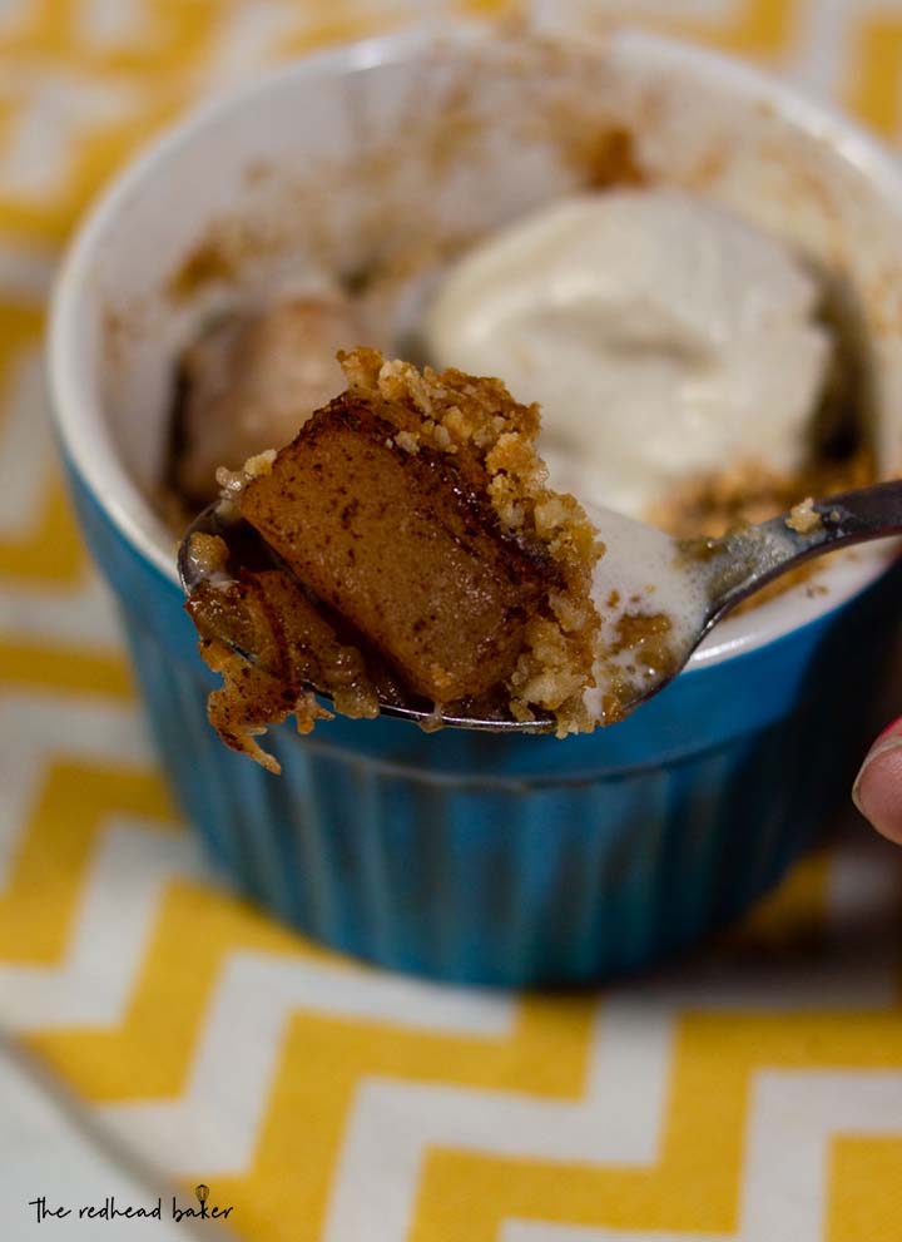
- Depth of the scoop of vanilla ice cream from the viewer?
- 274 millimeters.
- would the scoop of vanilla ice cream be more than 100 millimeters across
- No.
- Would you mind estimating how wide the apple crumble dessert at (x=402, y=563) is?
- 35 millimeters.
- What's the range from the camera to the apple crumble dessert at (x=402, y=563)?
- 207 millimeters.
